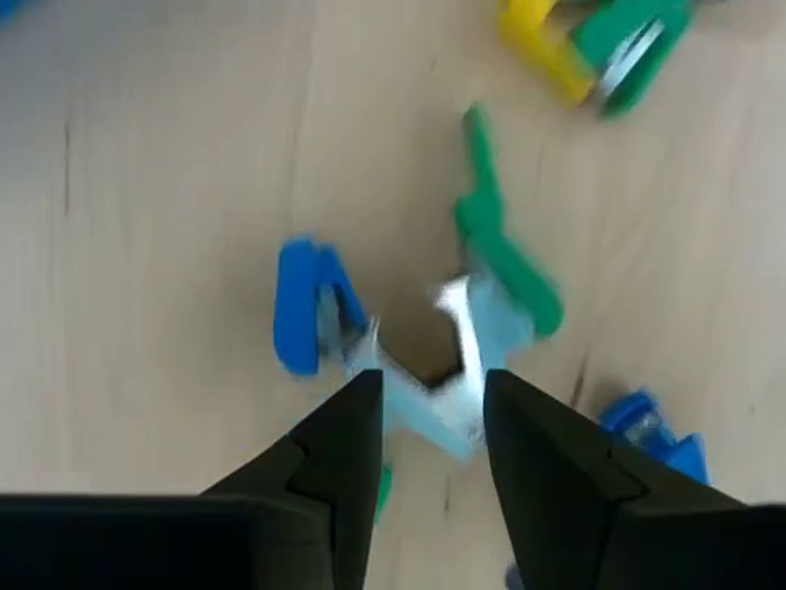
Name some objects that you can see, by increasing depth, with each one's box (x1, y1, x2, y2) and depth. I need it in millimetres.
- light blue plastic part: [346, 269, 534, 462]; 144 mm
- yellow plastic clip: [499, 0, 596, 105]; 145 mm
- blue plastic object: [273, 238, 367, 375]; 146 mm
- green plastic clip: [455, 105, 563, 338]; 151 mm

